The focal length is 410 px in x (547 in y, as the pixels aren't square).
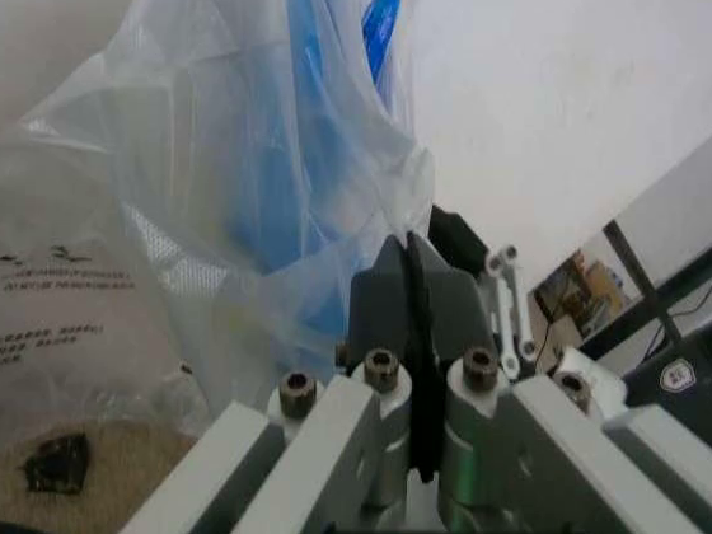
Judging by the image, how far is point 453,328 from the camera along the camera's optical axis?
99 mm

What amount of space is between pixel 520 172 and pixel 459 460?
42.8cm

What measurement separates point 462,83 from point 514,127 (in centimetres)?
8.5

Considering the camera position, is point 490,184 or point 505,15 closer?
point 505,15

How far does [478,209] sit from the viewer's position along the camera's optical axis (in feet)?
1.590

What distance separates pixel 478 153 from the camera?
17.18 inches

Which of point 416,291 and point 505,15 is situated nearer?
point 416,291

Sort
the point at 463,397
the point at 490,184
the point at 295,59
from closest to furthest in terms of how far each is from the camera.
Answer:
the point at 463,397
the point at 295,59
the point at 490,184

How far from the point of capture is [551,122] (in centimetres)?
43.8

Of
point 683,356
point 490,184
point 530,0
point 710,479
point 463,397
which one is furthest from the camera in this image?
point 683,356

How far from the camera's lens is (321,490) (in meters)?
0.063

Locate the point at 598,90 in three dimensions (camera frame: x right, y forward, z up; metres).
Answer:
(0.260, 0.430, 0.141)

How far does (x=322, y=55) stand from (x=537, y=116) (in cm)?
32.1

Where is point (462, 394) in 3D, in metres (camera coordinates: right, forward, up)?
(0.022, 0.085, -0.020)

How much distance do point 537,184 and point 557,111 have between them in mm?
77

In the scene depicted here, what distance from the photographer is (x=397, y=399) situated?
0.285 feet

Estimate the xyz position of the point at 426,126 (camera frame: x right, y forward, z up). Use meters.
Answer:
(0.069, 0.399, 0.103)

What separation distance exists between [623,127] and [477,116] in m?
0.202

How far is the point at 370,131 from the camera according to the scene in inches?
7.15

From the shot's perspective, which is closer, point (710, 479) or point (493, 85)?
point (710, 479)

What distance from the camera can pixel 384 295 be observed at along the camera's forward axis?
11.1 centimetres

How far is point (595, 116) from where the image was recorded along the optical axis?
450 mm

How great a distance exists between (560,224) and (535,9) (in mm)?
253
